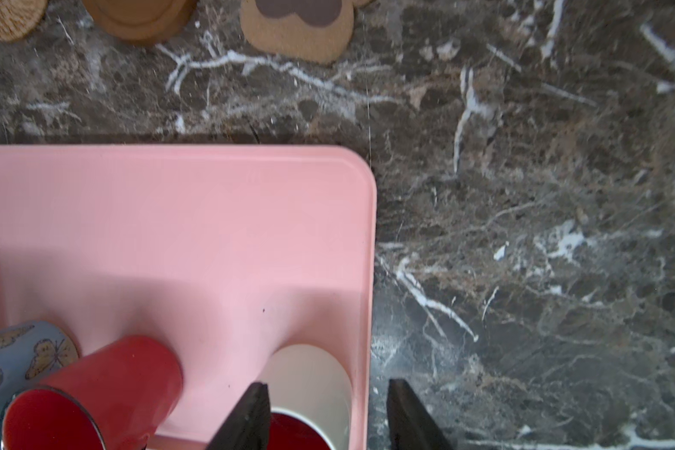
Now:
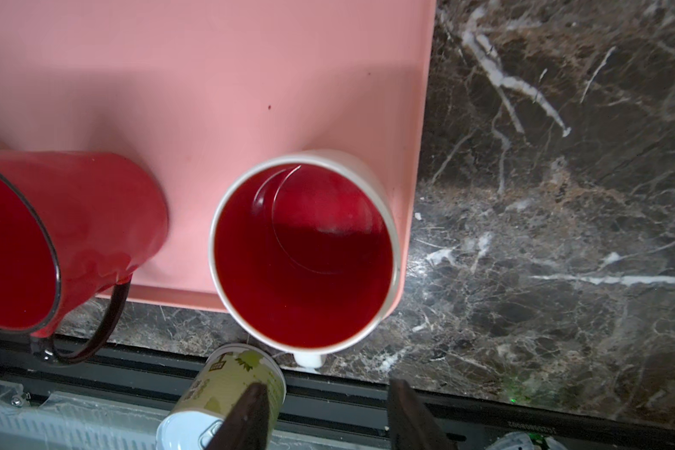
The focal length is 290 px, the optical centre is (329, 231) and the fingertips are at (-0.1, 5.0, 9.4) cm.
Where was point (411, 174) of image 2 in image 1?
[365, 362]
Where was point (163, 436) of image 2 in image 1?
out of view
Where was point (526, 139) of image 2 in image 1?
[448, 341]
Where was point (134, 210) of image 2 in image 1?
[161, 391]
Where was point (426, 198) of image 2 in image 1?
[380, 378]
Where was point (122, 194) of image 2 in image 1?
[152, 380]
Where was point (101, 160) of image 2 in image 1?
[138, 353]
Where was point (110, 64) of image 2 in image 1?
[150, 274]
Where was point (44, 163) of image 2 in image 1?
[104, 375]
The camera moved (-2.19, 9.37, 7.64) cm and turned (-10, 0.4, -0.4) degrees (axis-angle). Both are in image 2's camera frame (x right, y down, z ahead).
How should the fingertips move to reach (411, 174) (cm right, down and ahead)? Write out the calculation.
In image 1: (365, 362)
Lens distortion: small, but non-square pixels can throw off triangulation
Depth by eye ≈ 17.4 cm
Right of the camera ≈ 4.9 cm
Down from the camera ≈ -3.2 cm
From the fingertips = (right, down, depth) - fingertips = (4.9, -3.2, 17.4) - (-0.1, 5.0, 9.4) = (5.0, -8.2, 8.0) cm
Between the fingers? no
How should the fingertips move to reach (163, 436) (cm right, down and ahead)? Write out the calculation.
In image 1: out of view, so can't triangulate
Depth by eye ≈ 19.6 cm
Right of the camera ≈ -11.3 cm
Down from the camera ≈ 13.0 cm
From the fingertips = (right, down, depth) - fingertips = (-11.3, 13.0, 19.6) - (-0.1, 5.0, 9.4) = (-11.2, 8.0, 10.2) cm
Between the fingers? no
